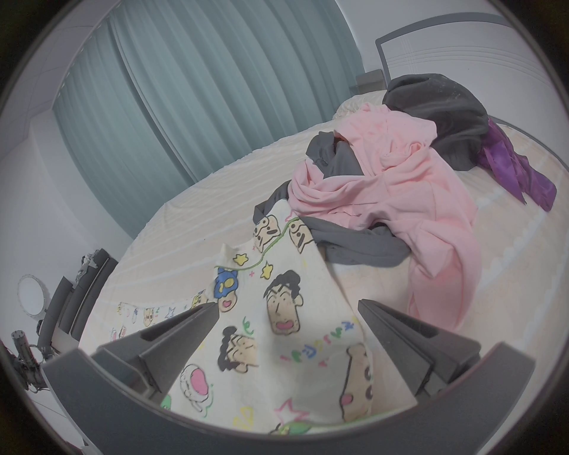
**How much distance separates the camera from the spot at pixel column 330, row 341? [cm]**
Around 10.0 centimetres.

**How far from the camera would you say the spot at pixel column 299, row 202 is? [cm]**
The depth is 20.1 centimetres.

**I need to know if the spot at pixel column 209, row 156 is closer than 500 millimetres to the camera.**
No.

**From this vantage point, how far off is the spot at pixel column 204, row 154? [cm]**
About 114.9 centimetres.

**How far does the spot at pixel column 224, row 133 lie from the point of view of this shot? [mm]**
Close to 1059 millimetres.

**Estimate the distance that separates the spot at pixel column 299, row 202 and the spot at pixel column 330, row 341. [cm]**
Estimated: 16.0 centimetres.

